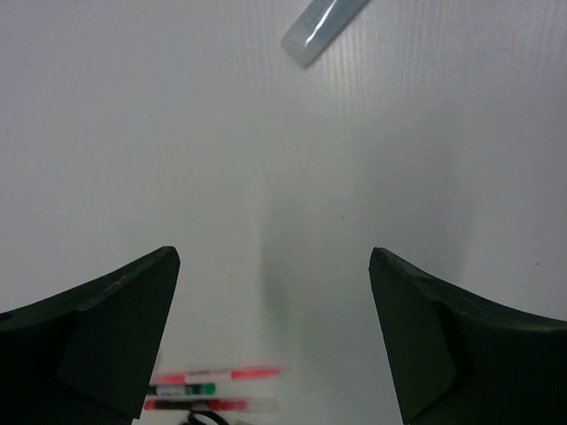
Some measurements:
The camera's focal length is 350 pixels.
Of the surface at (x=379, y=113) and the surface at (x=120, y=136), the more distant from the viewpoint is the surface at (x=120, y=136).
The distance of the surface at (x=27, y=164) from the surface at (x=379, y=113) is about 30 cm.
Looking at the surface at (x=121, y=320) and the surface at (x=326, y=287), what sits nearer the lens is the surface at (x=121, y=320).
Seen from the camera, the surface at (x=27, y=164) lies at a depth of 30 cm.
